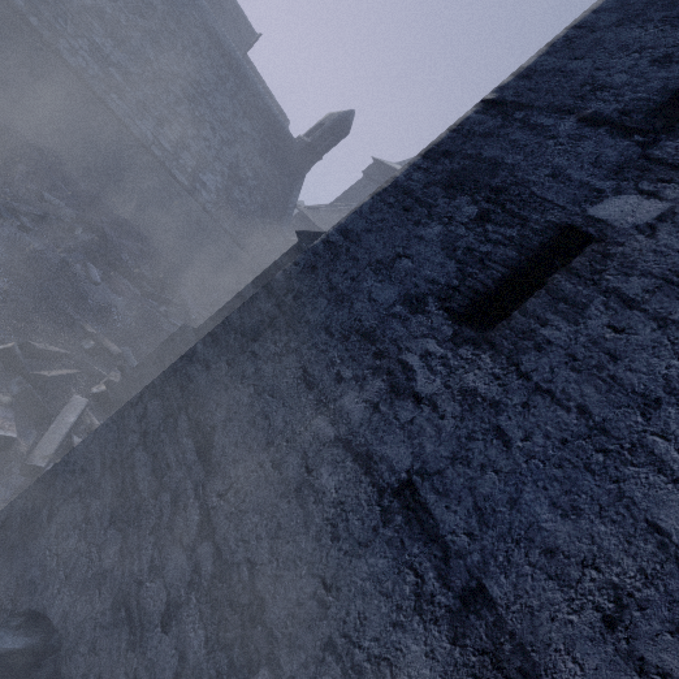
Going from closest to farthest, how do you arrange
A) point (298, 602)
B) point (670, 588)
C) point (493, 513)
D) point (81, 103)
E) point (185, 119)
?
point (670, 588)
point (493, 513)
point (298, 602)
point (81, 103)
point (185, 119)

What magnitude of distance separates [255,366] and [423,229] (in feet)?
5.08

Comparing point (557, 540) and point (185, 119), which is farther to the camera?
point (185, 119)

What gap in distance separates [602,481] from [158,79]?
847 inches

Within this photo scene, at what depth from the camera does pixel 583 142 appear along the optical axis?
103 inches

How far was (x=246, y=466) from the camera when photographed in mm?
2556

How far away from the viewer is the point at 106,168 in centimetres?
1706

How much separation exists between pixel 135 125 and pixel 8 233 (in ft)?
31.8

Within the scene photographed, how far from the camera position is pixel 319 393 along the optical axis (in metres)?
2.58

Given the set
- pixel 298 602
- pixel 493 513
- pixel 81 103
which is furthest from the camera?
pixel 81 103

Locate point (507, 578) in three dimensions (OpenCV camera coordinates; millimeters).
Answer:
(650, 915, 1565)

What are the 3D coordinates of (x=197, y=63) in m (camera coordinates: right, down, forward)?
(-6.52, -12.79, 19.60)

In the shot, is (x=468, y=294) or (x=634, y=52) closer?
(x=468, y=294)

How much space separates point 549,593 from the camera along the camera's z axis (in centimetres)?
147

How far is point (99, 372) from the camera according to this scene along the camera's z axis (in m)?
7.88

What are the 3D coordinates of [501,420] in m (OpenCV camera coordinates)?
(0.76, 0.38, 1.90)

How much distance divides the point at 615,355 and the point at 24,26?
1959 centimetres

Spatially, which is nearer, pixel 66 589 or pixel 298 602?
pixel 298 602

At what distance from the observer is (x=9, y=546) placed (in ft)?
10.9

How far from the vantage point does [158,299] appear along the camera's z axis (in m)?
13.5

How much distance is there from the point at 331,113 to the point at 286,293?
2653 cm

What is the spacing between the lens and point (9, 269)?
822 centimetres

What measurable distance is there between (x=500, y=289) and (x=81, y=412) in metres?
6.47
